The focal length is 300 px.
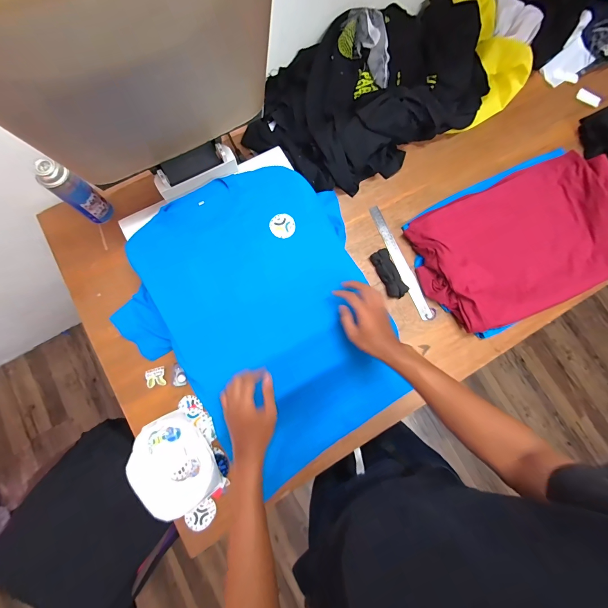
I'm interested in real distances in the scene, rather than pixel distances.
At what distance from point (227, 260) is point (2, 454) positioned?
1.56 metres

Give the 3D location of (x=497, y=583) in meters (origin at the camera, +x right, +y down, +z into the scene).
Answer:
(0.194, 0.280, 0.297)

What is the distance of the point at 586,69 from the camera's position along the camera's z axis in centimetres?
87.9

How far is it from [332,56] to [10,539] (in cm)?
153.4

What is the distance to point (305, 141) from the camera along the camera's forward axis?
2.500 feet

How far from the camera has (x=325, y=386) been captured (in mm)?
730

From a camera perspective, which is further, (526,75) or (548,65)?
(548,65)

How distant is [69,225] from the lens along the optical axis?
2.437 ft

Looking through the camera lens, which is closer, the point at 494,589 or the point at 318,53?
the point at 494,589

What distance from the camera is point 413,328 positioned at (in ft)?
2.41

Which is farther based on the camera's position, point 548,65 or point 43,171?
point 548,65

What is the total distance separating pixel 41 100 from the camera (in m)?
0.40

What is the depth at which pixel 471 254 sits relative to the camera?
0.72m

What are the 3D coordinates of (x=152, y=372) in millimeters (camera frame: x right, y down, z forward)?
(-347, 157, 681)

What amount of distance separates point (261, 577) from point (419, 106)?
96.6 centimetres

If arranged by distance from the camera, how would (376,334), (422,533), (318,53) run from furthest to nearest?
(318,53), (376,334), (422,533)

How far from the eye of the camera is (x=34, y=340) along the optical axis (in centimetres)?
147.3

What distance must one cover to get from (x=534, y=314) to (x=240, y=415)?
74.7 cm

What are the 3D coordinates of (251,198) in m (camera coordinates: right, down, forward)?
(-0.123, -0.246, 0.691)

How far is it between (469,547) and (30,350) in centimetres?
193.9

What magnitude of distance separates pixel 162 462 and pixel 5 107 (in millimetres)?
652

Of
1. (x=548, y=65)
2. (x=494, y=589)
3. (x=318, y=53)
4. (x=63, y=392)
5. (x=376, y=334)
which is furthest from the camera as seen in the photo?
(x=63, y=392)

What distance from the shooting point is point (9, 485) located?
130.1cm
